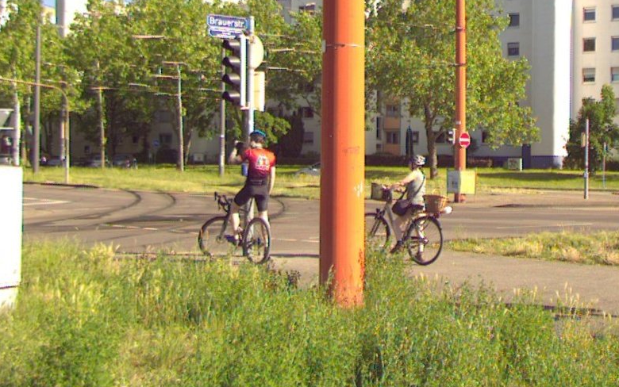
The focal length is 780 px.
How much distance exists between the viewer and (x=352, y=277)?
7601mm

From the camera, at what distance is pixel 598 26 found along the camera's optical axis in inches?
2741

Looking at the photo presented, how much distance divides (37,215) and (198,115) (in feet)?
178

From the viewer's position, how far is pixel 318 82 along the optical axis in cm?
761

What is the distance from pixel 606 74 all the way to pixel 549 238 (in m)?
62.1

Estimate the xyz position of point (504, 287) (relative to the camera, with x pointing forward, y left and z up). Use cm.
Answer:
(905, -229, -106)

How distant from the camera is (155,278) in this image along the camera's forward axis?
7993 mm

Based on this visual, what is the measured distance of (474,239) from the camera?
13.7 meters

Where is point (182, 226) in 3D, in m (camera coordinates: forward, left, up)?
(18.30, 2.86, -0.70)

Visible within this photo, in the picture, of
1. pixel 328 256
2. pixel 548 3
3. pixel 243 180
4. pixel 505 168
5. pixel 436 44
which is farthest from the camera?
pixel 548 3

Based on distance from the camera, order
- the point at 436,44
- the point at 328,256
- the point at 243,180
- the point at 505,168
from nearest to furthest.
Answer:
the point at 328,256 → the point at 243,180 → the point at 436,44 → the point at 505,168

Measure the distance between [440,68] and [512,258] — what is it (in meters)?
39.9

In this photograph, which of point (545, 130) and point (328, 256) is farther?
point (545, 130)

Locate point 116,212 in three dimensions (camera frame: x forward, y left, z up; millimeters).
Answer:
(23247, 5492, -511)

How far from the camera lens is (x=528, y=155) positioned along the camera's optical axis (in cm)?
6975

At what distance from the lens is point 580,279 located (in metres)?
9.53

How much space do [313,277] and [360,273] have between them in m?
0.48

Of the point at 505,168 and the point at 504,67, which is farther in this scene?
the point at 505,168

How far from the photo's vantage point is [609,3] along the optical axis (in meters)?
72.5

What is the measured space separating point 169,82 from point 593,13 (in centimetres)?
3884

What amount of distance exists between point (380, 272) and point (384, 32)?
47745 millimetres

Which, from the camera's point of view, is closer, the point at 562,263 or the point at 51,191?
the point at 562,263

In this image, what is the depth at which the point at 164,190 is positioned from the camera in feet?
114
